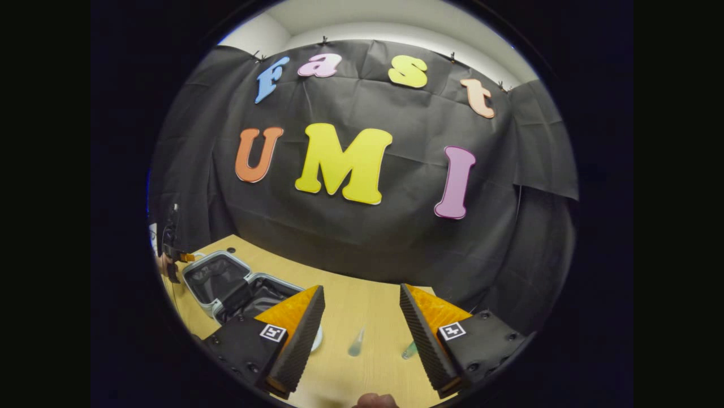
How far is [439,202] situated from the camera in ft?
2.203

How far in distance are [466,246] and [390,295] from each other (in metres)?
0.402

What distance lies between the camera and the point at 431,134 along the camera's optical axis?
2.043ft

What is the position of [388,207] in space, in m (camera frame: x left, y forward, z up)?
(-0.110, 0.703, 0.060)

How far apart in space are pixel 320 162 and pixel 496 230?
83.5cm

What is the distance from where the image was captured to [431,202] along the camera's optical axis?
2.218 ft

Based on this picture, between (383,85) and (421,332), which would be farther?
(383,85)

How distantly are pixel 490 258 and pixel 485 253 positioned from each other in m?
0.053

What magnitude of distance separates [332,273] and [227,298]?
1.594ft

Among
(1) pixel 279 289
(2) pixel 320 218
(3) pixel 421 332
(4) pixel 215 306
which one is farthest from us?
(2) pixel 320 218

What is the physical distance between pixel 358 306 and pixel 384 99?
0.933 meters

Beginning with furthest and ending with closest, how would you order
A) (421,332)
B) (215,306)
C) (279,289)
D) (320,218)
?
1. (320,218)
2. (279,289)
3. (215,306)
4. (421,332)

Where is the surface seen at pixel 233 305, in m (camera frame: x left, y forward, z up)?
(0.374, 0.397, -0.284)

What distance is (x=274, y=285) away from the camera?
54.5 centimetres

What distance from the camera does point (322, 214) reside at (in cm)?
74.5

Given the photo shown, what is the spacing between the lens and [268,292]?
533 millimetres

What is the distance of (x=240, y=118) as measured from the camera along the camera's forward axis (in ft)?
2.224

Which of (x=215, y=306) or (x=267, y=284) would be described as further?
(x=267, y=284)

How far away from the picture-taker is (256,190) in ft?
2.474

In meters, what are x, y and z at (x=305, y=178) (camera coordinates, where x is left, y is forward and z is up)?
(0.224, 0.724, 0.199)

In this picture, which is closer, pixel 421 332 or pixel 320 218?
pixel 421 332

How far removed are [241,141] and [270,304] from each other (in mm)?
845

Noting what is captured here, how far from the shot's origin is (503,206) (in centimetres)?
64.5
